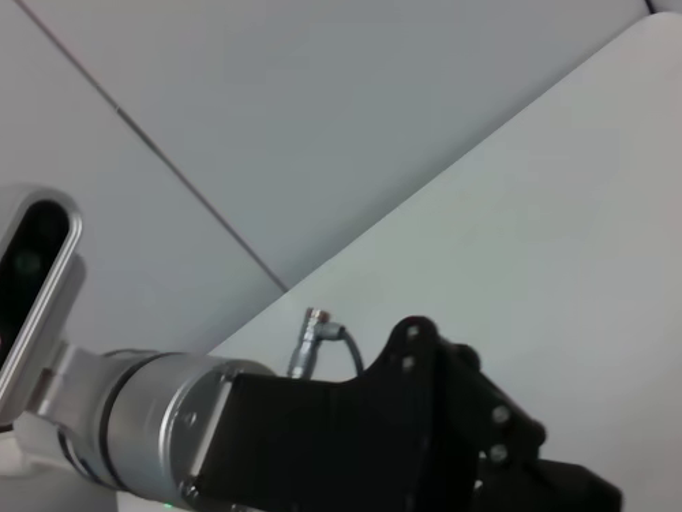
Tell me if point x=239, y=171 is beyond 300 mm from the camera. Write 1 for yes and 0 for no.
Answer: 1
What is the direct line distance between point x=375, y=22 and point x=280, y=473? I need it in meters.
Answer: They're about 0.482 m apart.
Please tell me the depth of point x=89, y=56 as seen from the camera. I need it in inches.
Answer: Depth: 22.3 in.
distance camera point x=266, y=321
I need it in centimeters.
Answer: The depth is 70.1 cm.
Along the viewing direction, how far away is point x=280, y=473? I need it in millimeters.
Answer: Looks like 204 mm.
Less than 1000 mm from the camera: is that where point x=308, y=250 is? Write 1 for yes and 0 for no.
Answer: 1
